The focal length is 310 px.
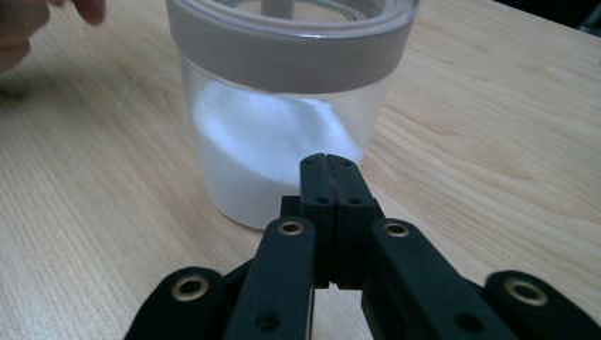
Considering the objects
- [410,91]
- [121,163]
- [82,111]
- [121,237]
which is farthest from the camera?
[410,91]

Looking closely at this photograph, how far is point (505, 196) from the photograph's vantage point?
17.3cm

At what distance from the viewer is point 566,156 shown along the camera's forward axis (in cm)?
20.4

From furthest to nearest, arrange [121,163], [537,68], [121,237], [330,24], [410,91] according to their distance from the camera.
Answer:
[537,68] → [410,91] → [121,163] → [121,237] → [330,24]

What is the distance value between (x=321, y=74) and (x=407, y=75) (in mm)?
200

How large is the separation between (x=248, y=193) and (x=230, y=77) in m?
0.043

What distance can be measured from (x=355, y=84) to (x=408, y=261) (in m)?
0.049

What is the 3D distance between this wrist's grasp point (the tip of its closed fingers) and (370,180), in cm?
6.4

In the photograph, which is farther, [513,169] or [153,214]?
[513,169]

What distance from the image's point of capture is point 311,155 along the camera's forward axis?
0.106m

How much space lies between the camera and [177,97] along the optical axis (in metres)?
0.200

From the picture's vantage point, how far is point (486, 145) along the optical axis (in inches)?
7.96

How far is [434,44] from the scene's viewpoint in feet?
0.988

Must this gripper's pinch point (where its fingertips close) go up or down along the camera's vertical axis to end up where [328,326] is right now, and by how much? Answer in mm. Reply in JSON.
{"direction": "down", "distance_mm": 53}

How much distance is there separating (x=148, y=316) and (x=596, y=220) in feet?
0.724

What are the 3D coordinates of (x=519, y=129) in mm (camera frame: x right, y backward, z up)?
(157, -219, 29)

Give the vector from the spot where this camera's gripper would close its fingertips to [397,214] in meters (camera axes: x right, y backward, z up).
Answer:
(0.040, -0.043, -0.016)

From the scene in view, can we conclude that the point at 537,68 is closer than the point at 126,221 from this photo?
No

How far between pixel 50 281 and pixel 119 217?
1.30 inches

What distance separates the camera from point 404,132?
20.2cm

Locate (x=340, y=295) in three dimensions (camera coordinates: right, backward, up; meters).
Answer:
(0.017, -0.125, -0.051)

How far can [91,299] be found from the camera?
0.113 metres

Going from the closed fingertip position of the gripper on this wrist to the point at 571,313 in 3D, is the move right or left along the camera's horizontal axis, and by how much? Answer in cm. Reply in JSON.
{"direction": "right", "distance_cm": 3.7}

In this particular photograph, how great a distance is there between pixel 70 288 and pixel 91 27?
0.747 ft

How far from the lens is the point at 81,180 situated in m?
0.148

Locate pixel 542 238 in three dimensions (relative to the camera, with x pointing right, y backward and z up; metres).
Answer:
(0.123, -0.155, -0.035)

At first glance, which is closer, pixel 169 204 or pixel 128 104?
pixel 169 204
